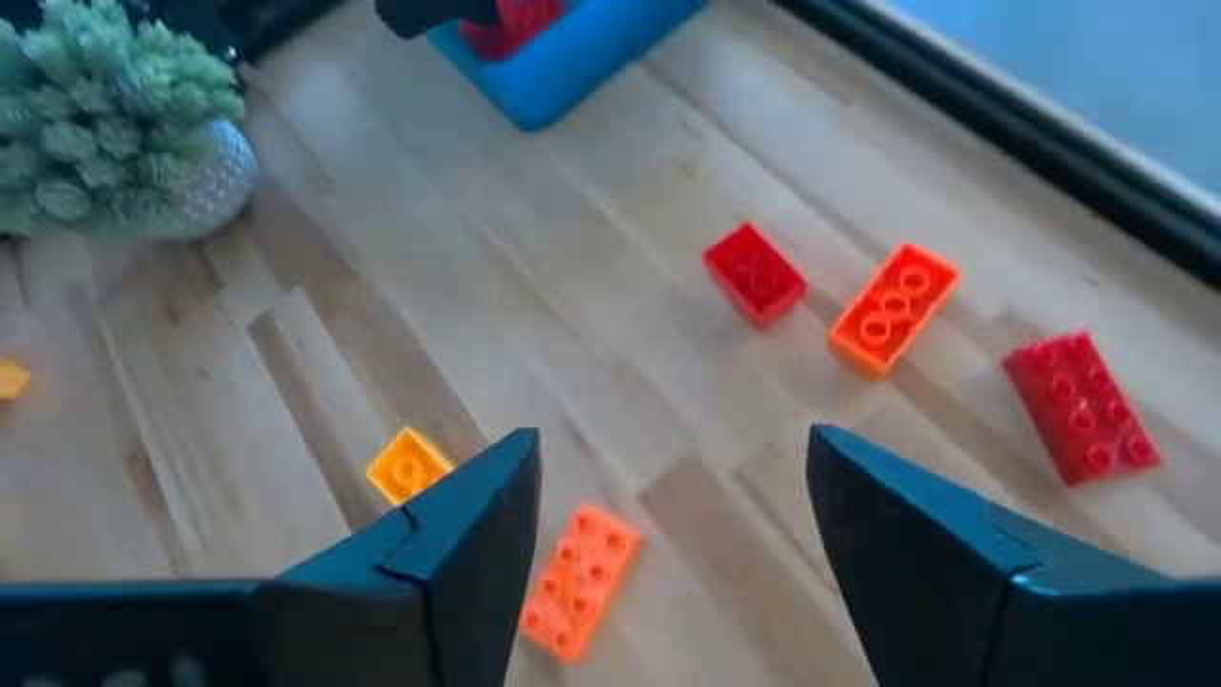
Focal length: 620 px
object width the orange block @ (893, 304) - 32 mm
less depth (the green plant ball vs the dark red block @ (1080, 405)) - The dark red block
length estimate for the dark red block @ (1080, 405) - 63 mm
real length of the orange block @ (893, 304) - 68 mm
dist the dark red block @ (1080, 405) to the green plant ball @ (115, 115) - 505 mm
